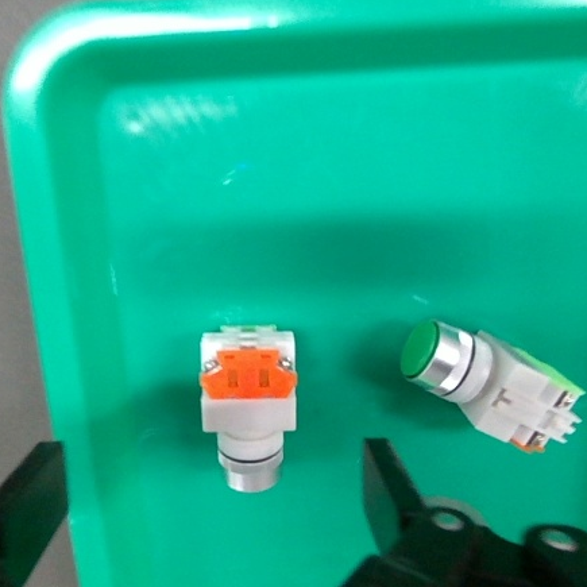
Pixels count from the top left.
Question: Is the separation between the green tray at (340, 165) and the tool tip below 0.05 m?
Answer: no

